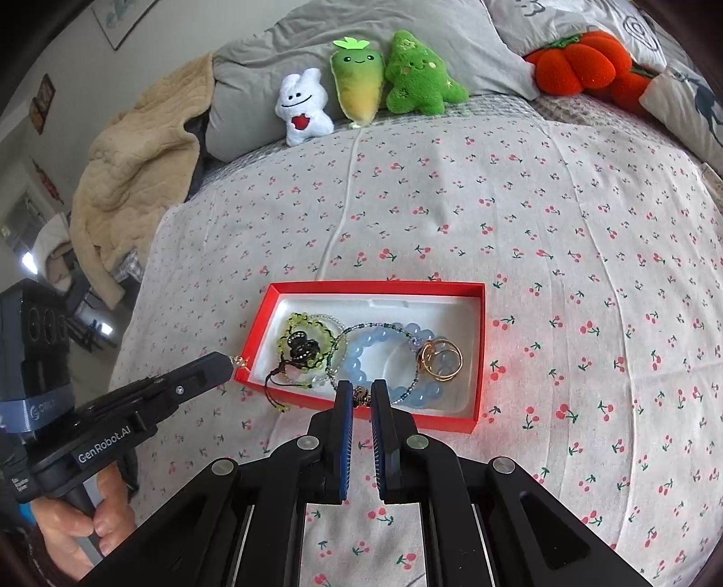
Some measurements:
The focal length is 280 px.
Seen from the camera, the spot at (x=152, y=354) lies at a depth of 14 in.
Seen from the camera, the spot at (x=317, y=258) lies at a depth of 12 in.
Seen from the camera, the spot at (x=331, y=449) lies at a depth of 3 in.
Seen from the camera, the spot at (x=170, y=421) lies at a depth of 10 in.
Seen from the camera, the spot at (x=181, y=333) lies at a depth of 13 in.
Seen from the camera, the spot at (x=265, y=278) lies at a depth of 13 in.
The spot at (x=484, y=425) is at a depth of 7 in.
